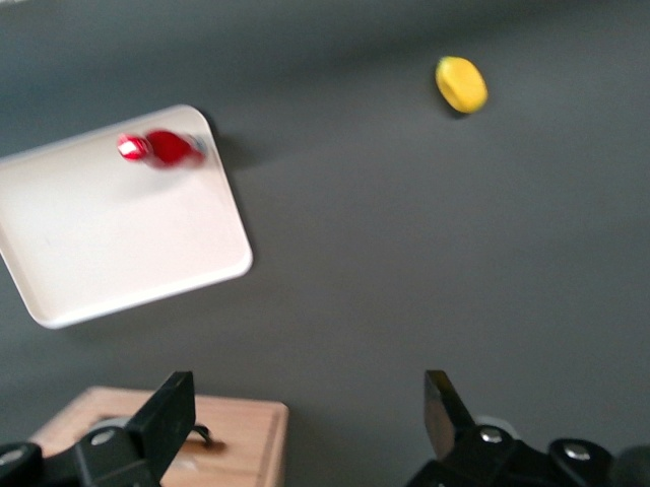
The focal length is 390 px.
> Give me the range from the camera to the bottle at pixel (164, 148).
45.1 centimetres
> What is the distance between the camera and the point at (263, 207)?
57.9 centimetres
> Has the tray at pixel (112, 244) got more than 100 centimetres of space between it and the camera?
no
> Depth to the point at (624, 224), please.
60.1 centimetres
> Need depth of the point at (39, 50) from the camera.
52.5 centimetres
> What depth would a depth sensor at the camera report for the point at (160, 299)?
60.1 centimetres
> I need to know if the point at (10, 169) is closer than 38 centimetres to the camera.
no
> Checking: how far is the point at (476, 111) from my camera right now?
56.0 centimetres
